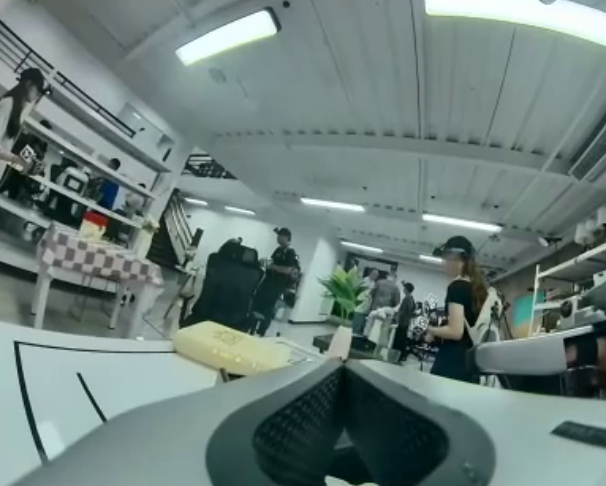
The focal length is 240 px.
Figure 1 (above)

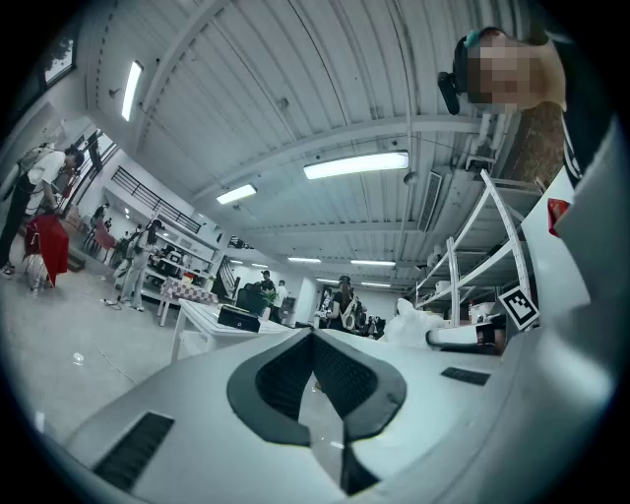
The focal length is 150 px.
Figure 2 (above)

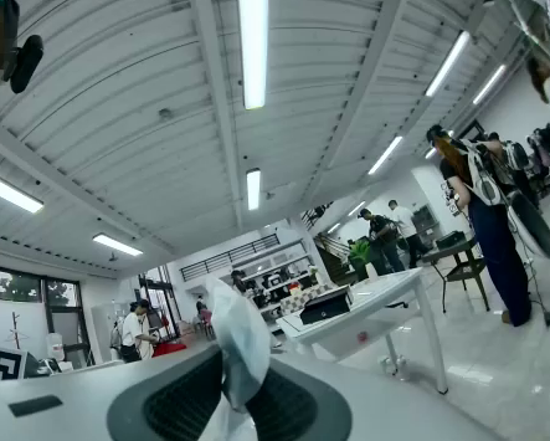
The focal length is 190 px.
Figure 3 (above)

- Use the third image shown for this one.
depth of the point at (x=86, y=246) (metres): 2.5
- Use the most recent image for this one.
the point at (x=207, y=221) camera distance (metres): 4.1
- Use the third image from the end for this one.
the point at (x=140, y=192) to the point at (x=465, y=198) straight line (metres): 4.7
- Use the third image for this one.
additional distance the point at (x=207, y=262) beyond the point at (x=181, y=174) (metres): 2.7
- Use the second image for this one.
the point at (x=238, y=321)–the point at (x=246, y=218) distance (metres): 3.9
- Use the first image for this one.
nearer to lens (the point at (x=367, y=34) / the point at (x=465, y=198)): point at (x=367, y=34)
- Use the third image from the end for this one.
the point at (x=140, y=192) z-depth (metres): 3.0
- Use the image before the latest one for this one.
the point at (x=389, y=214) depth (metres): 2.7
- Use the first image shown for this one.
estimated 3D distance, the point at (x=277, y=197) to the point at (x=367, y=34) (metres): 3.7
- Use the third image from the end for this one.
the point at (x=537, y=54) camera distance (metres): 0.9
